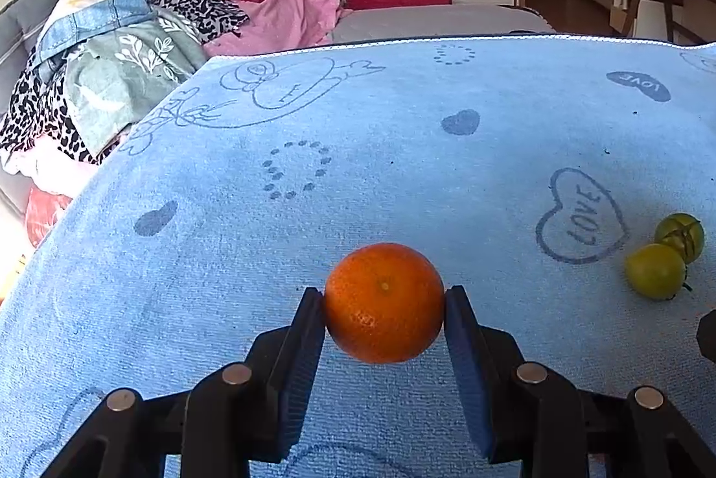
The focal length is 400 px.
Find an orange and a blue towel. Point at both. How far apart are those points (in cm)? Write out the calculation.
Orange: at (382, 296), depth ≈ 11.1 cm
Blue towel: at (523, 161), depth ≈ 25.8 cm
Offset across the image ≈ 10.7 cm
Depth offset = 25.8 - 11.1 = 14.7 cm
Straight-line distance = sqrt(offset across the image^2 + depth offset^2) = sqrt(10.7^2 + 14.7^2) = 18.2 cm
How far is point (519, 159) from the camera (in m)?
0.260
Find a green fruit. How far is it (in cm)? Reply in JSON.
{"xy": [656, 270], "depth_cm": 15.4}
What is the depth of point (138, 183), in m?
0.275
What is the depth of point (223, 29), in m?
1.051
